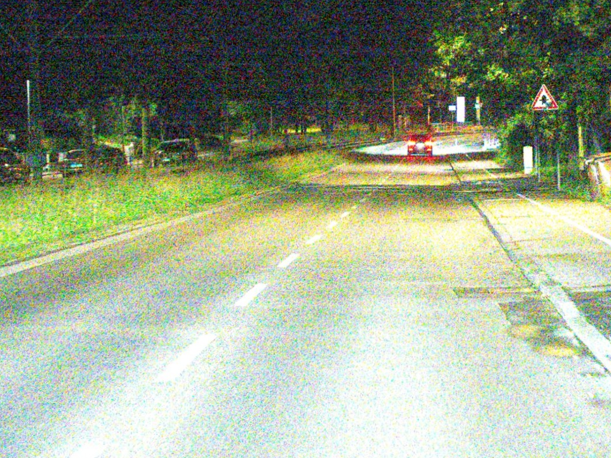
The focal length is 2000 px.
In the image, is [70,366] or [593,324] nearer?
[70,366]

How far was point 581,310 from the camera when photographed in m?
17.6

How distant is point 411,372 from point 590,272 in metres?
8.62

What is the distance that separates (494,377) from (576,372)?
0.70 meters

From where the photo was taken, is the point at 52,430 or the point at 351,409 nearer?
the point at 52,430

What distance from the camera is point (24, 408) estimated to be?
11709mm

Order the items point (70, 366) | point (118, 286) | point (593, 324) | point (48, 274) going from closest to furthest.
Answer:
point (70, 366), point (593, 324), point (118, 286), point (48, 274)

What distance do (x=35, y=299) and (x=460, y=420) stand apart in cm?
887

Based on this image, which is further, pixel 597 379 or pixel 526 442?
pixel 597 379

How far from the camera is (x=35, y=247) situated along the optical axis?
84.0 ft

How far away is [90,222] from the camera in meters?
31.7

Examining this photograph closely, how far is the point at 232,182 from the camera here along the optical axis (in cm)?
5268

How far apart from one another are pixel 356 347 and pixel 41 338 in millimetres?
2478

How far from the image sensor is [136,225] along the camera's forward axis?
109 ft

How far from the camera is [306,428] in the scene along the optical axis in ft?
35.4

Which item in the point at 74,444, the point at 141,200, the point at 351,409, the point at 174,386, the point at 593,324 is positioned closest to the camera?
the point at 74,444

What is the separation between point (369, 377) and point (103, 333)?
357 cm

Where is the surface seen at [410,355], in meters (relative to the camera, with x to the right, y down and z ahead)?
(0.77, 0.92, 14.61)

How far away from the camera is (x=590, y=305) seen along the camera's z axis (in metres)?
17.9

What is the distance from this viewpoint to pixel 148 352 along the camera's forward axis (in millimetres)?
14599

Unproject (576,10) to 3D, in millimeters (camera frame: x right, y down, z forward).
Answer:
(6782, -5429, 49644)

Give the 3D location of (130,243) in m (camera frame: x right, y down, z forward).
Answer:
(-2.58, 0.21, 29.59)

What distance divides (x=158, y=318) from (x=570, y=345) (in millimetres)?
3835
